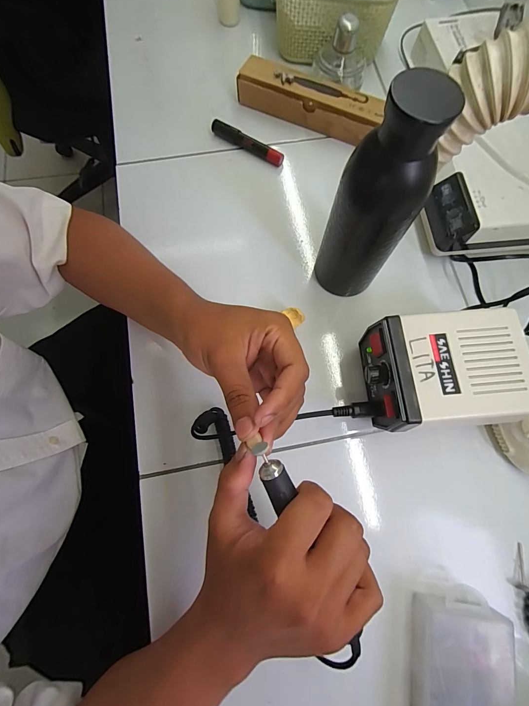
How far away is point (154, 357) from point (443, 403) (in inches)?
11.30

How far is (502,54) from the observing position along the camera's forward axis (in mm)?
223

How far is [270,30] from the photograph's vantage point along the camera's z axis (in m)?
0.509

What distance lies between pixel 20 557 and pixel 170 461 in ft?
0.520

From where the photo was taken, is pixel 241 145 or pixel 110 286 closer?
pixel 110 286

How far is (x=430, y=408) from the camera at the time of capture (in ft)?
0.858

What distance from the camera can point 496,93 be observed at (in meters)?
0.233

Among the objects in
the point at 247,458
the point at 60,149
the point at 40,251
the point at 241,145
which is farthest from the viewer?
the point at 60,149

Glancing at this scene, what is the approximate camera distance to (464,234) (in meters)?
0.345

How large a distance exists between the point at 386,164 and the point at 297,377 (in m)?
0.166

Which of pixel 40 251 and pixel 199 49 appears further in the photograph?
pixel 199 49

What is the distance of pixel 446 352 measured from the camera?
10.84 inches

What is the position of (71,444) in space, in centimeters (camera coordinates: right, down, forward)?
(-23.1, 10.9, 38.6)

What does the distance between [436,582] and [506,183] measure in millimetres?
418

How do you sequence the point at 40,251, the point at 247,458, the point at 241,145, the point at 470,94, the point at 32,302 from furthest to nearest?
the point at 241,145 > the point at 32,302 > the point at 40,251 > the point at 470,94 > the point at 247,458

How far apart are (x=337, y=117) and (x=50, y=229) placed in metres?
0.377

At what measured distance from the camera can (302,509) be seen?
19.1cm

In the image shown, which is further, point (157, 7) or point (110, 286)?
point (157, 7)

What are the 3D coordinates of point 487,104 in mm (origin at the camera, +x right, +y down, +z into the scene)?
(171, -190, 240)

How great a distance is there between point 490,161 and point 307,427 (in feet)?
1.179

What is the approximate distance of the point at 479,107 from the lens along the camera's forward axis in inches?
9.56

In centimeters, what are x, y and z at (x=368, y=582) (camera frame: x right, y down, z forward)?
(6.8, 15.0, 20.8)

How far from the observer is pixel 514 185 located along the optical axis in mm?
349
